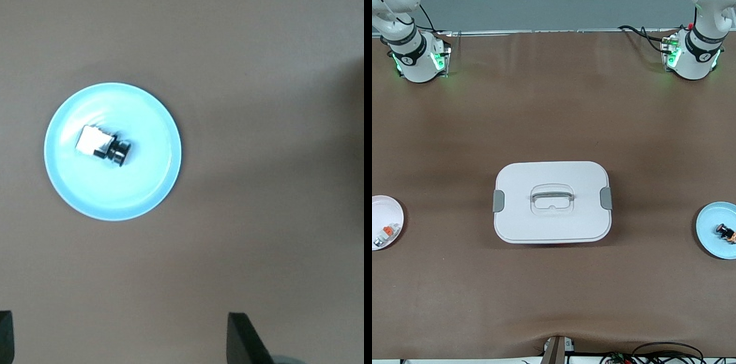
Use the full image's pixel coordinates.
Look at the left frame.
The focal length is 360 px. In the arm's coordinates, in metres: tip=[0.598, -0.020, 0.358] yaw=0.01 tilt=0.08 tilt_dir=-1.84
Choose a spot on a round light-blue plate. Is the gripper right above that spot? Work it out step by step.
Round light-blue plate: pixel (153, 180)
Going straight down, the gripper lands at: (140, 198)
Error right in the picture ≈ 0.017 m
Error up in the picture ≈ 0.026 m
Picture right, in the arm's axes = (cos(yaw), sin(yaw)) = (cos(0.01), sin(0.01)) = (1.000, 0.010)
Picture up, in the arm's axes = (-sin(yaw), cos(yaw)) = (-0.010, 1.000)
Move = error right * picture right + error up * picture up = 0.017 * (1.000, 0.010) + 0.026 * (-0.010, 1.000) = (0.017, 0.026) m
New position = tip + move = (0.598, -0.020) + (0.017, 0.026) = (0.615, 0.006) m
Distance to move = sqrt(0.017^2 + 0.026^2) = 0.031 m
Lined up (within 0.02 m)? 0.031 >= 0.02, so no
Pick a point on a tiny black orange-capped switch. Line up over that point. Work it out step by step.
Tiny black orange-capped switch: pixel (106, 146)
Going straight down, the gripper lands at: (140, 198)
Error right in the picture ≈ -0.045 m
Error up in the picture ≈ 0.073 m
Picture right, in the arm's axes = (cos(yaw), sin(yaw)) = (cos(0.01), sin(0.01)) = (1.000, 0.010)
Picture up, in the arm's axes = (-sin(yaw), cos(yaw)) = (-0.010, 1.000)
Move = error right * picture right + error up * picture up = -0.045 * (1.000, 0.010) + 0.073 * (-0.010, 1.000) = (-0.046, 0.073) m
New position = tip + move = (0.598, -0.020) + (-0.046, 0.073) = (0.552, 0.053) m
Distance to move = sqrt((-0.046)^2 + 0.073^2) = 0.086 m
Lined up already (within 0.02 m)? 0.086 >= 0.02, so no
